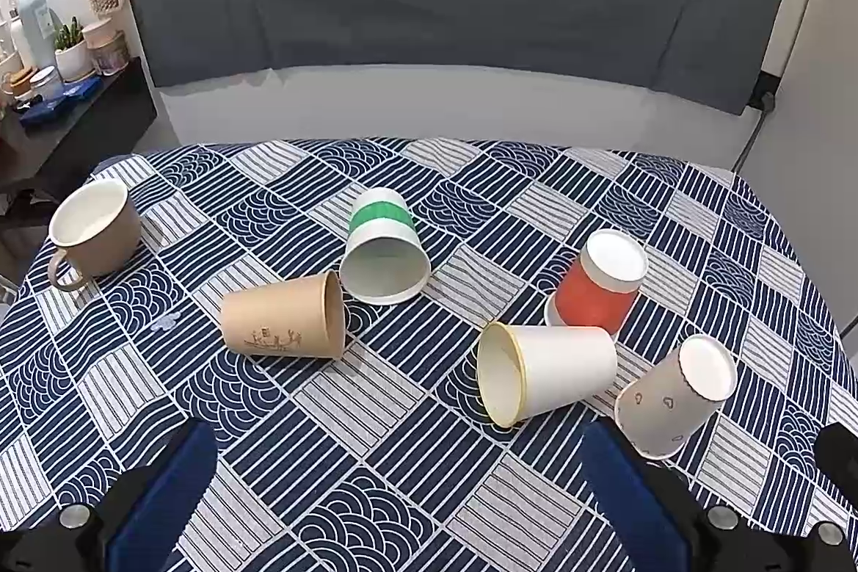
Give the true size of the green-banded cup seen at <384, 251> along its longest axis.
9.7 cm.
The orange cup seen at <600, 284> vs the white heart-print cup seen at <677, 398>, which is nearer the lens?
Looks like the white heart-print cup.
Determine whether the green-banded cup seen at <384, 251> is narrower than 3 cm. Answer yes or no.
No.
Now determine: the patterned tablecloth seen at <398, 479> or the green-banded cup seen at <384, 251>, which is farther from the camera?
It would be the green-banded cup.
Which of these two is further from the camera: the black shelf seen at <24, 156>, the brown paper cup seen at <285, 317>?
That would be the black shelf.
